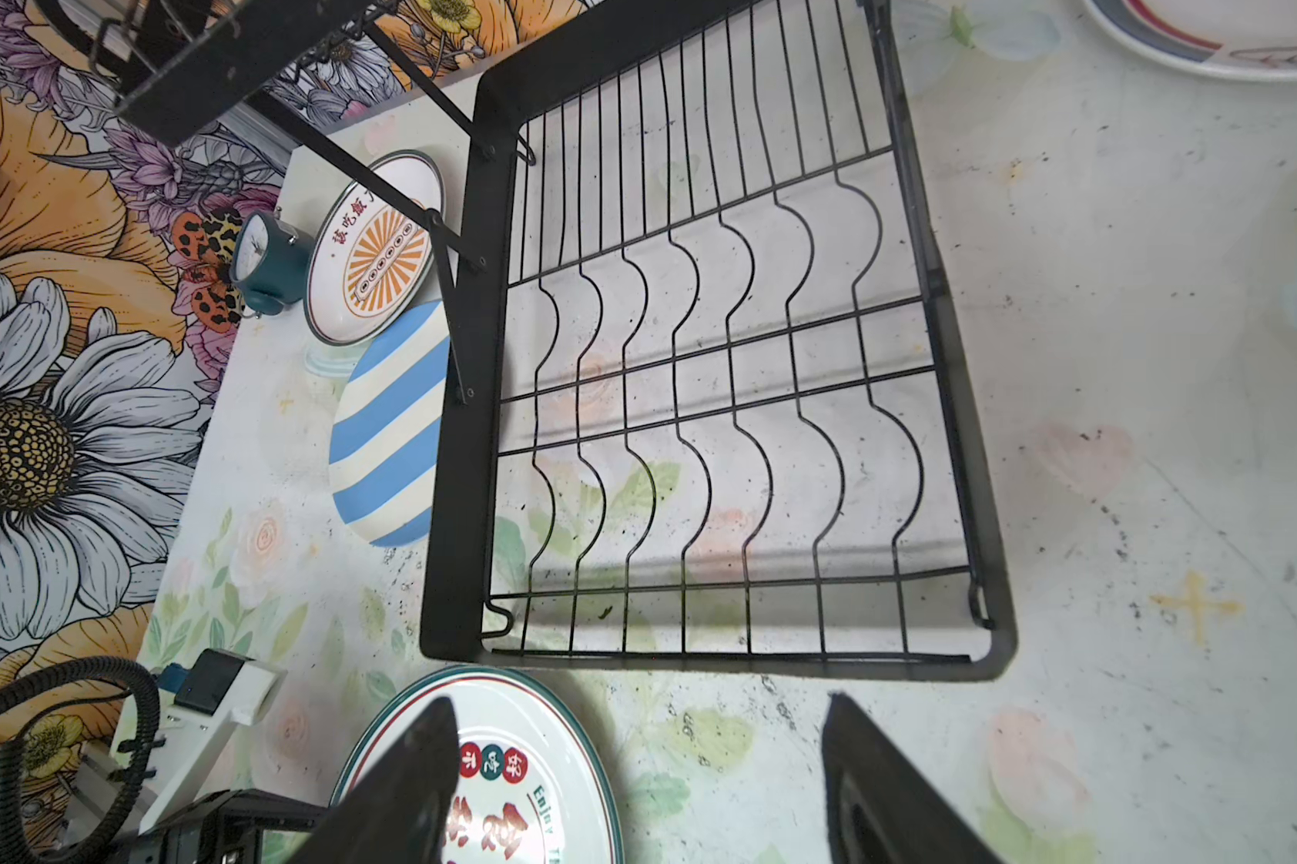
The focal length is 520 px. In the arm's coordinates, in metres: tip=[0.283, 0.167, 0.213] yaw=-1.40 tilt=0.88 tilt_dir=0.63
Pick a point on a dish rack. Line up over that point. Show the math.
Dish rack: pixel (712, 457)
Where the gripper would land: (814, 643)
Offset right in the picture ≈ -0.048 m
Offset up in the picture ≈ 0.094 m
Picture right, in the arm's axes = (cos(yaw), sin(yaw)) = (cos(-1.40), sin(-1.40)) = (0.170, -0.985)
Picture up, in the arm's axes = (-sin(yaw), cos(yaw)) = (0.985, 0.170)
Move = offset right × picture right + offset up × picture up = -0.048 × (0.170, -0.985) + 0.094 × (0.985, 0.170) = (0.084, 0.063) m
Target = tip + move = (0.283, 0.167) + (0.084, 0.063) = (0.367, 0.230) m
Length of the move = √(0.084² + 0.063²) = 0.105 m
Lined up to begin with (within 0.02 m)? 0.105 ≥ 0.02, so no
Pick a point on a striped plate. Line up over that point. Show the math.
Striped plate: pixel (383, 438)
Where the gripper would land: (814, 643)
Offset right in the picture ≈ -0.354 m
Offset up in the picture ≈ 0.148 m
Picture right, in the arm's axes = (cos(yaw), sin(yaw)) = (cos(-1.40), sin(-1.40)) = (0.170, -0.985)
Picture up, in the arm's axes = (-sin(yaw), cos(yaw)) = (0.985, 0.170)
Move = offset right × picture right + offset up × picture up = -0.354 × (0.170, -0.985) + 0.148 × (0.985, 0.170) = (0.086, 0.374) m
Target = tip + move = (0.283, 0.167) + (0.086, 0.374) = (0.369, 0.541) m
Length of the move = √(0.086² + 0.374²) = 0.384 m
Lined up to begin with (within 0.02 m)? 0.384 ≥ 0.02, so no
